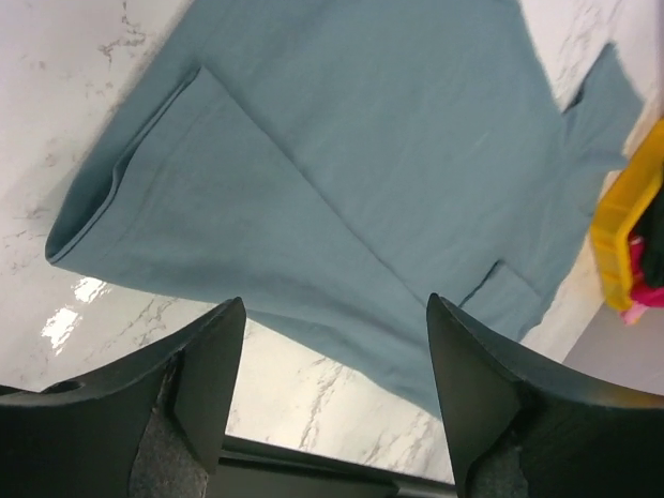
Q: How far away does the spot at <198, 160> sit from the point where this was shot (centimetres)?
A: Roughly 26.9 cm.
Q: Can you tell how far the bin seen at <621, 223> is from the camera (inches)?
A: About 24.4 in from the camera.
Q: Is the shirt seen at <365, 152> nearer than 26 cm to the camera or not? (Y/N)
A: N.
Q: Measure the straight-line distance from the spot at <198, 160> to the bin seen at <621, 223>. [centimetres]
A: Best guess: 62.8 cm.
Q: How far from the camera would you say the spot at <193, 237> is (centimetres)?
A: Somewhere near 28.7 cm.
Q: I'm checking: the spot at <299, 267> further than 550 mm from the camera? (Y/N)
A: N.
